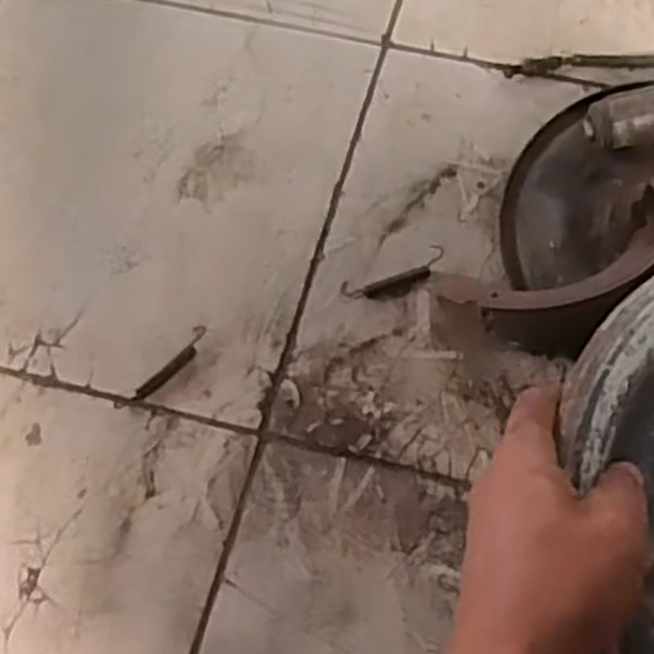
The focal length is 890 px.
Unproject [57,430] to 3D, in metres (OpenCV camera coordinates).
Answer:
(-0.221, 0.084, 0.763)

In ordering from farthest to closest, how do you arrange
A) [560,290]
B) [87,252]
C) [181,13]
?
[181,13], [87,252], [560,290]

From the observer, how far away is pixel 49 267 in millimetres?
804

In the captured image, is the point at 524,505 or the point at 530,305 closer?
the point at 524,505

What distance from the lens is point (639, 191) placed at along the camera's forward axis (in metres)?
0.79

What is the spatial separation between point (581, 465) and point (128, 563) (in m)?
0.45

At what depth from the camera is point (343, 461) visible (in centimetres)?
72.8

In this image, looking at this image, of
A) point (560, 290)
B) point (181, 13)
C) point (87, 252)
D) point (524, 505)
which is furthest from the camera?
point (181, 13)

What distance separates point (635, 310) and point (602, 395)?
0.04 metres

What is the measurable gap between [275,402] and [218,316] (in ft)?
0.30

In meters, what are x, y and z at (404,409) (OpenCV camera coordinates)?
(0.064, 0.067, 0.737)

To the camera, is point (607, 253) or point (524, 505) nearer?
point (524, 505)

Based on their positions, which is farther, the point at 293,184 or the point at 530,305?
the point at 293,184

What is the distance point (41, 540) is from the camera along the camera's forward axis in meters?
0.73

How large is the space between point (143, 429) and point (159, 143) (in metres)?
0.27

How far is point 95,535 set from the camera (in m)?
0.72

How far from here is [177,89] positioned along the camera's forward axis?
33.69 inches

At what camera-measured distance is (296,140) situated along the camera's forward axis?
32.86 inches

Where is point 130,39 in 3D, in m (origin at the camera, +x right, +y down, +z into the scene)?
(-0.191, -0.281, 0.876)

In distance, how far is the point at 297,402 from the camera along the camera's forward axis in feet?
2.46

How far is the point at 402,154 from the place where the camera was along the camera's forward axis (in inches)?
32.26

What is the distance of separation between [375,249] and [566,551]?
486mm

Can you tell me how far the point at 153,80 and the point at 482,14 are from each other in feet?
1.08
